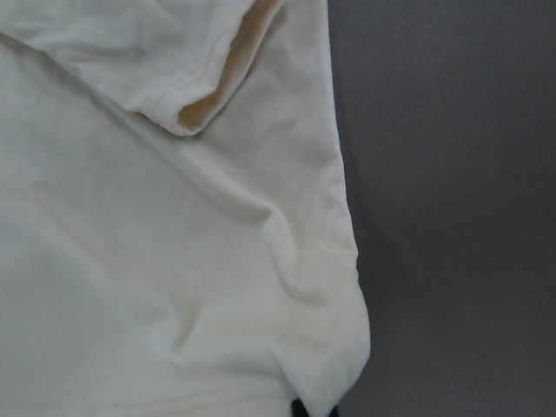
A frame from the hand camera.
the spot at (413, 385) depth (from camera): 196 millimetres
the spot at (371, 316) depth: 197 millimetres
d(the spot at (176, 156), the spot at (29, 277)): 103 millimetres
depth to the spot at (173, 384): 204 millimetres
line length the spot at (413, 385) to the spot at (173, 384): 120 millimetres
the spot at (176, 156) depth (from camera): 201 millimetres
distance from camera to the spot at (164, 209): 205 millimetres
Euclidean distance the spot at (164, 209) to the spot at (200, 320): 59 millimetres
